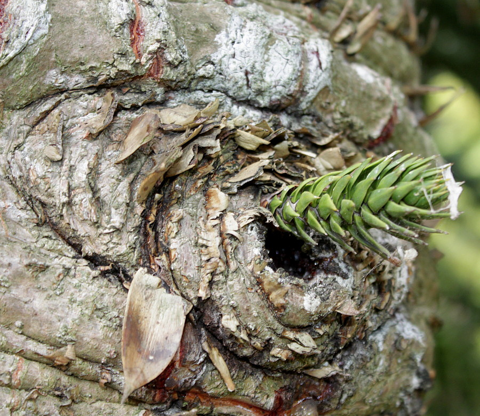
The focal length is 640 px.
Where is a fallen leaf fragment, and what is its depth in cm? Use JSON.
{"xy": [149, 330], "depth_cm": 19.5}
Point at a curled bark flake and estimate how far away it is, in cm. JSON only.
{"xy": [219, 364], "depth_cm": 20.6}
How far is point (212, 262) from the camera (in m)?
0.204
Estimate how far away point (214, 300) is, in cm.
20.4
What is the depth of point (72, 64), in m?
0.208
